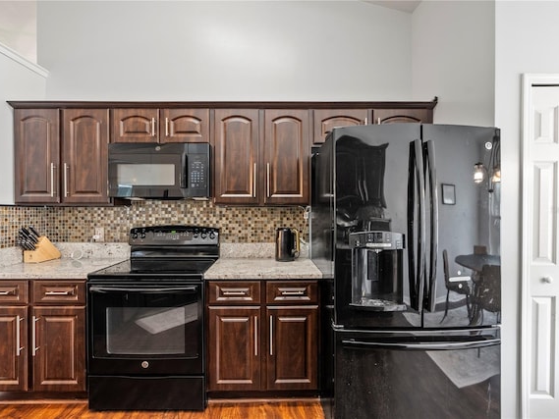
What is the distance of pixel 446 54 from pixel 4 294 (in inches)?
137

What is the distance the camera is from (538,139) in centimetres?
216

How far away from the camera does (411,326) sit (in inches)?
78.6

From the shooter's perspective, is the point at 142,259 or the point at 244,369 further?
the point at 142,259

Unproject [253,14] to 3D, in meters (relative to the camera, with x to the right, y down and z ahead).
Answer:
(-0.23, -1.73, 3.24)

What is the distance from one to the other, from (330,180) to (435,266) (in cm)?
73

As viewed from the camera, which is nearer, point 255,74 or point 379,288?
point 379,288

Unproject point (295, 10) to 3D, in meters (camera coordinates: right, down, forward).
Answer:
(0.14, -1.76, 3.25)

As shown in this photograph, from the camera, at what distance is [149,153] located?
9.13ft

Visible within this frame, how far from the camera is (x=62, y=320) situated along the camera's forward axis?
2433mm

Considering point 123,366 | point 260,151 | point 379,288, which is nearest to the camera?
point 379,288

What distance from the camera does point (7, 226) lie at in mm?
2744

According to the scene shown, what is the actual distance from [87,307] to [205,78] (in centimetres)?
209

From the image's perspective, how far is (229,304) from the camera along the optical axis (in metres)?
2.48

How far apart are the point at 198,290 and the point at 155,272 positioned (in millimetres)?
334

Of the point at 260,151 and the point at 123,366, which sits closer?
the point at 123,366

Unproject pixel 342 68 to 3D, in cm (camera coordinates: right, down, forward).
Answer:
(56, -126, 327)

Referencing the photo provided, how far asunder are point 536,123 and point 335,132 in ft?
3.94

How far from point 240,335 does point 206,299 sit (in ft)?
1.08

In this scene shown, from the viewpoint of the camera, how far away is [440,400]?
199 centimetres

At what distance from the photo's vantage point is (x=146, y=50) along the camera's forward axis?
3218mm

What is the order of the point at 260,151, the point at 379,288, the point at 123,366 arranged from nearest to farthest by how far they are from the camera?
the point at 379,288 < the point at 123,366 < the point at 260,151

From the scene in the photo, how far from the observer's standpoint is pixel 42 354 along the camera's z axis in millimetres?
2430
